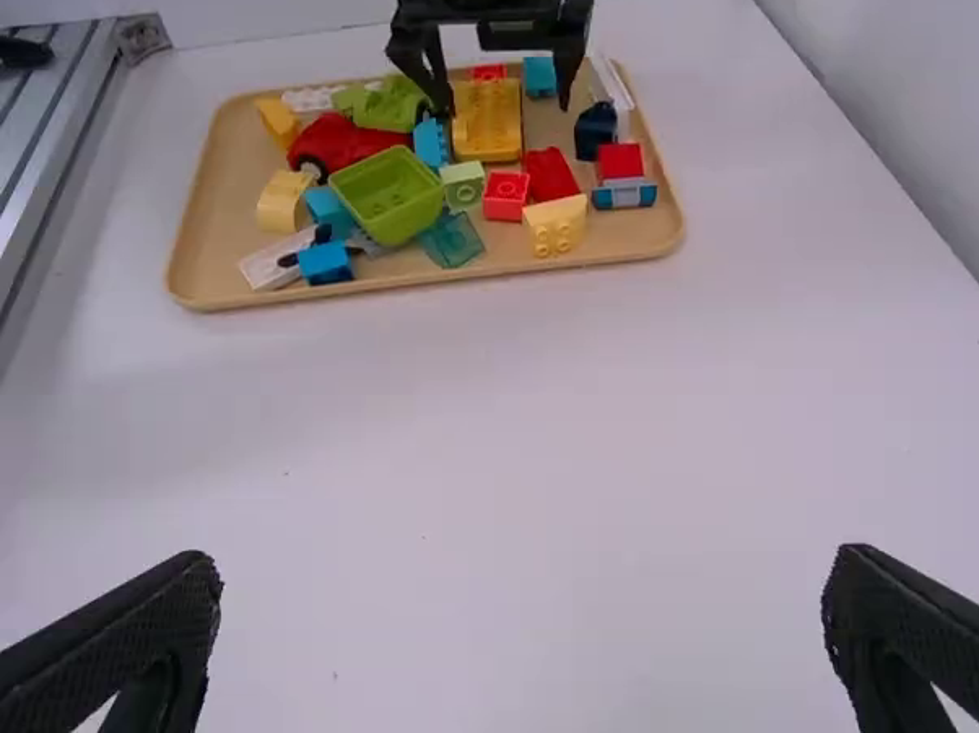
The gap from the gripper tips to the pale yellow block at (555, 223) is around 371 millimetres.
